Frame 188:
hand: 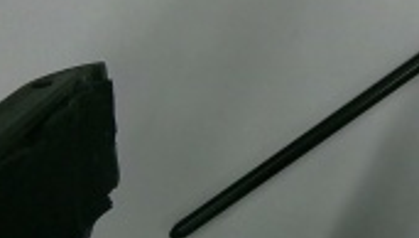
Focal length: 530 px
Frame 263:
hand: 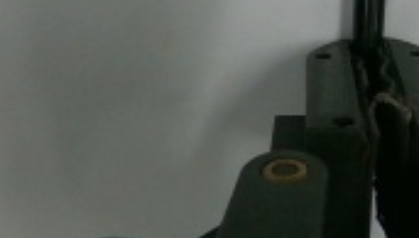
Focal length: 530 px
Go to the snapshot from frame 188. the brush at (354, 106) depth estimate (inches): 7
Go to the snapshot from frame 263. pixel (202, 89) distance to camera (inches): 4
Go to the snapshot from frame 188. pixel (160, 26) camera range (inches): 8
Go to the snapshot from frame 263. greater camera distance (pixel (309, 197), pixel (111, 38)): pixel (111, 38)
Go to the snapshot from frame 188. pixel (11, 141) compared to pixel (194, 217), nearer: pixel (11, 141)
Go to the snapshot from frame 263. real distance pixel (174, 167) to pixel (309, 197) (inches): 2
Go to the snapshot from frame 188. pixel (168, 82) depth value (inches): 8
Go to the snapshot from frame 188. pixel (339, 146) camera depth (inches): 7
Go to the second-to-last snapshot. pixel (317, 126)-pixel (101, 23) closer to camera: pixel (317, 126)
